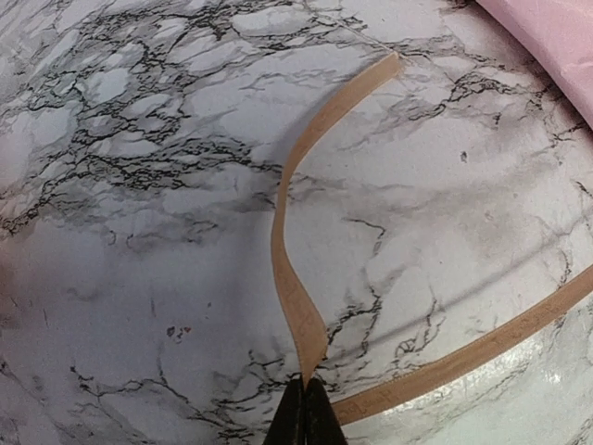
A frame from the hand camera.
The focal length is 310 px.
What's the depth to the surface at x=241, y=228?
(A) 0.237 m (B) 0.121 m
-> B
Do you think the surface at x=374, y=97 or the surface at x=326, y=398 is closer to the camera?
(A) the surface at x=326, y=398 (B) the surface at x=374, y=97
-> A
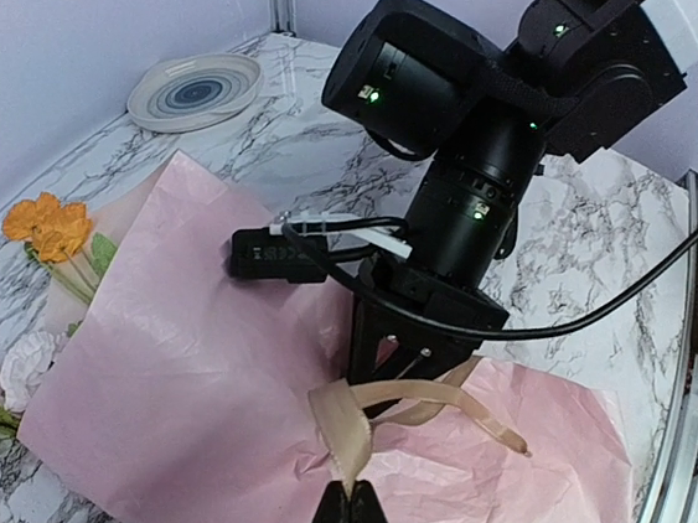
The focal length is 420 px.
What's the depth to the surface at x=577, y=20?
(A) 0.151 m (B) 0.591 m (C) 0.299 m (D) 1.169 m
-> A
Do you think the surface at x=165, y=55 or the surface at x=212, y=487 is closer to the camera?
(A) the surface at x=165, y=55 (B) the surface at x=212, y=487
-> B
